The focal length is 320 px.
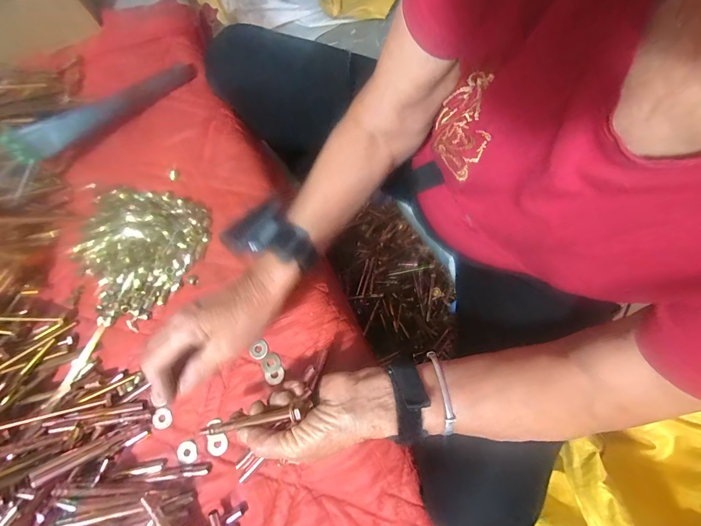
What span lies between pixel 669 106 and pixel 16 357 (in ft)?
1.987

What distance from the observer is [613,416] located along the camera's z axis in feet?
0.855

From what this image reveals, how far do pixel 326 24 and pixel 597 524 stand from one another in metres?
1.322

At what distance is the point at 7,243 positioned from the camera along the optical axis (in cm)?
40.2

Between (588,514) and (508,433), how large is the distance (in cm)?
21.9

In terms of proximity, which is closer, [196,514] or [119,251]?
[196,514]

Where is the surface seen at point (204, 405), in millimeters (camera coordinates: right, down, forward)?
(-167, 164, 367)

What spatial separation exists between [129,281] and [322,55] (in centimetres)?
38.5

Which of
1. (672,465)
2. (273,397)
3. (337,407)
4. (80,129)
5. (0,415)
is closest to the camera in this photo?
(337,407)

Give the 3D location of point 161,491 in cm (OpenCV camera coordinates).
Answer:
(-19.8, 23.8, 33.4)

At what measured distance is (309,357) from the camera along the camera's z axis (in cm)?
36.9

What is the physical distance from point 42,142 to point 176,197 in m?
0.167

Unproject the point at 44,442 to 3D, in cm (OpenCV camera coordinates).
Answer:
(-31.1, 18.3, 32.6)

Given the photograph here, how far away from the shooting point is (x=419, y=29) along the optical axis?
0.234m

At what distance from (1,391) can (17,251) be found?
17.0 centimetres

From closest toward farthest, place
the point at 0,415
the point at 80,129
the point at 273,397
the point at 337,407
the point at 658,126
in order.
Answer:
1. the point at 658,126
2. the point at 337,407
3. the point at 273,397
4. the point at 0,415
5. the point at 80,129

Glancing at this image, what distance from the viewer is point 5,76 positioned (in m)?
0.479

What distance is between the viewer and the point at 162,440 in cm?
35.9

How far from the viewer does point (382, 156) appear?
33.9cm

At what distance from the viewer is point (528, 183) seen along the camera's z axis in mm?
253

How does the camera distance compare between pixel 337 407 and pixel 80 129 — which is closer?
pixel 337 407

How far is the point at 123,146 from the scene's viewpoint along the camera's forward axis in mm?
440

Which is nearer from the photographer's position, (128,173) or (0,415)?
(0,415)
